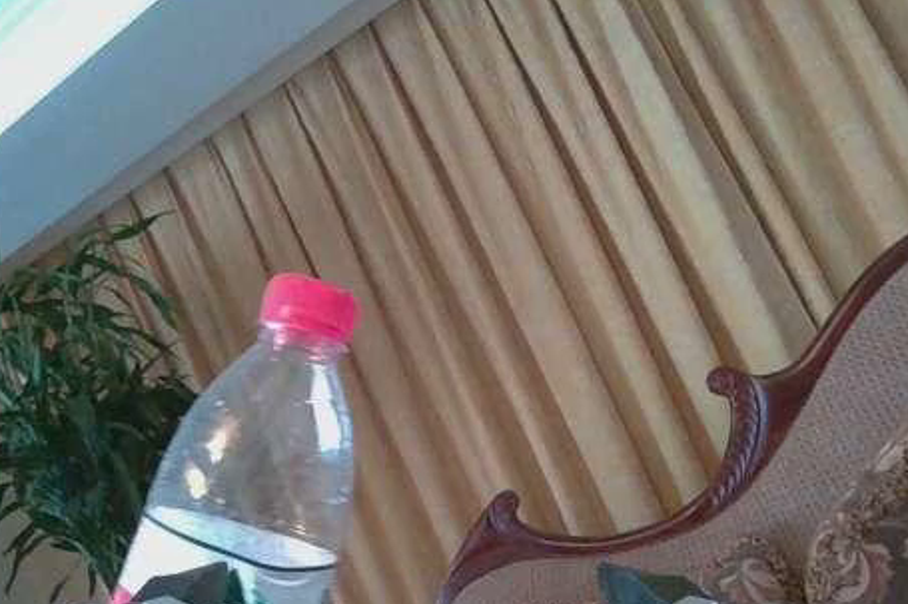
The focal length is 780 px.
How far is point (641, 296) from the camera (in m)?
2.176
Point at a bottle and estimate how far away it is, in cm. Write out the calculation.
Location: (248, 479)
Opposite edges: (230, 571), (310, 277)
Size in pixels = √((310 - 230)² + (571 - 277)²) = 305 px
Actual size ≈ 9.7 cm
Distance from the camera = focal length × actual size / size in pixels = 780 × 9.7 / 305 = 24.8 cm
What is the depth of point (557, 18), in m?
2.191
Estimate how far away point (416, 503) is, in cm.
254.3
